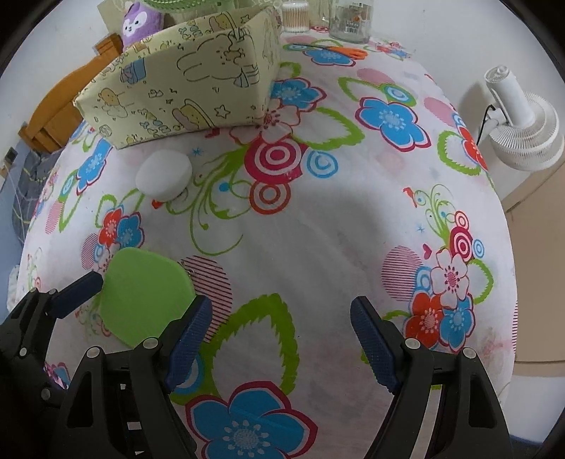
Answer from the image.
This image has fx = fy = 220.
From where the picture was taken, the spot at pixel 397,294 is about 12.2 centimetres away.
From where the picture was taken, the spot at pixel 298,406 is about 10.4 centimetres away.
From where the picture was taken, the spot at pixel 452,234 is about 13.0 centimetres away.
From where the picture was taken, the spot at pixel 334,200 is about 14.7 centimetres away.
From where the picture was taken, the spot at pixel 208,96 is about 14.2 centimetres away.
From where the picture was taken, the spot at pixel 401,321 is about 11.5 centimetres away.
